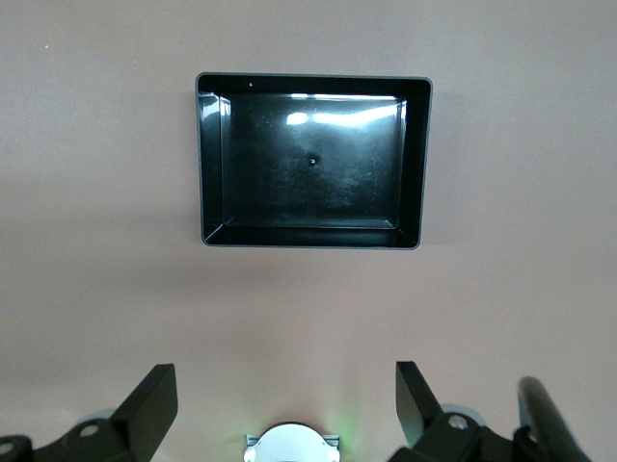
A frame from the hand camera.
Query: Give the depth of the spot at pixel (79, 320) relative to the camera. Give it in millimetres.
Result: 693
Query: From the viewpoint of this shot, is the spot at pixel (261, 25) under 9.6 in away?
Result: no
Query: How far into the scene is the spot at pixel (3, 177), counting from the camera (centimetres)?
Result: 63.5
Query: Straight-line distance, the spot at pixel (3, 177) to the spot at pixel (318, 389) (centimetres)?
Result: 67.8
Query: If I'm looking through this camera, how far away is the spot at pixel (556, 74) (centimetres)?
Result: 58.5
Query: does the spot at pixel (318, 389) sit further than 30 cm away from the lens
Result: yes
